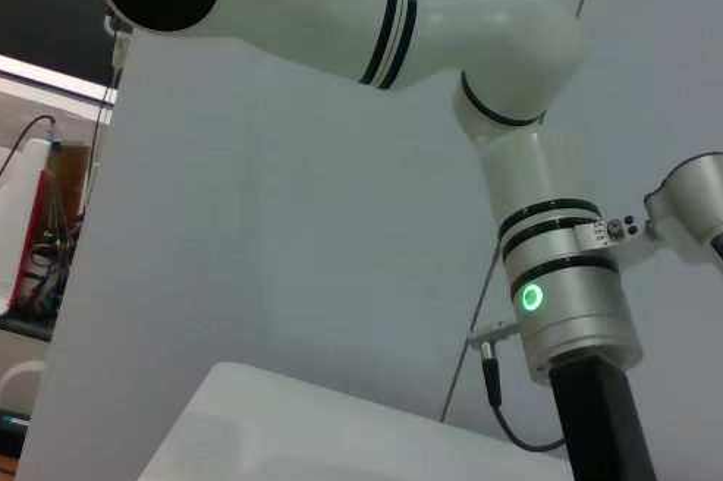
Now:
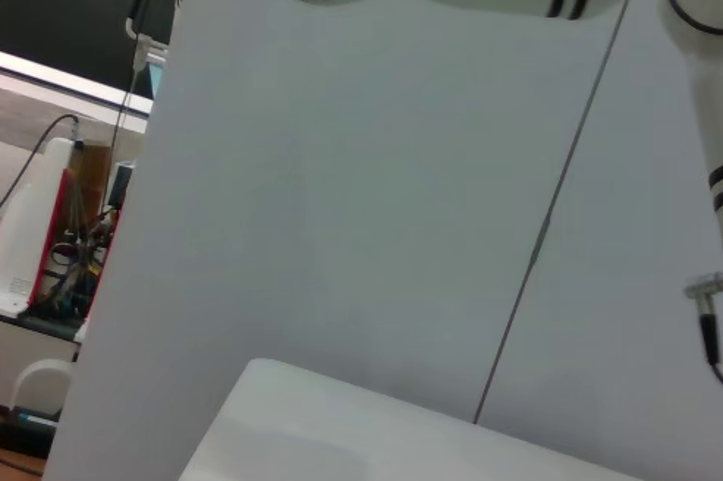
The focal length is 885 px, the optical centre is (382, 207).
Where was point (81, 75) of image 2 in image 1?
[63, 72]
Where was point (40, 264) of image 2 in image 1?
[20, 266]
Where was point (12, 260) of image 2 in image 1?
out of view
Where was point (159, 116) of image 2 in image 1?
[116, 126]
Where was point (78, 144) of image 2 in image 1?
[55, 145]
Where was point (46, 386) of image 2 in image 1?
[28, 388]
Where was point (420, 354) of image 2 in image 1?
[386, 353]
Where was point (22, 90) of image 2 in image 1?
[5, 88]
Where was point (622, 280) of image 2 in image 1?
hidden
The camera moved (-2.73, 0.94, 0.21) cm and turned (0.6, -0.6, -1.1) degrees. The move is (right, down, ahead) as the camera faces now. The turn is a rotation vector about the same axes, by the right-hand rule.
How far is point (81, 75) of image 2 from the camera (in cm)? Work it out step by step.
Same point in image 1: (63, 72)
Lens distortion: small
With the camera's turn undone = (63, 72) rotated by (-0.6, 0.6, 1.1) degrees = (76, 76)
Shift in x = 76 - 81 = -5 px, too small to triangulate
Depth by eye ≈ 518.5 cm
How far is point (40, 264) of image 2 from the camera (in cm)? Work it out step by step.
Same point in image 1: (20, 266)
Lens distortion: small
With the camera's turn undone = (20, 266) rotated by (-0.6, 0.6, 1.1) degrees = (29, 268)
Shift in x = 29 - 40 = -11 px
Pixels from centre = 29 - 382 = -353 px
Depth = (focal length · move right - pixels from centre · move ahead) / shift = (885 · (-2.73) - (-353) · 0.21) / (-11) = (-2416.05 - (-74.13)) / (-11) = -2341.92 / (-11) = 212.9 cm
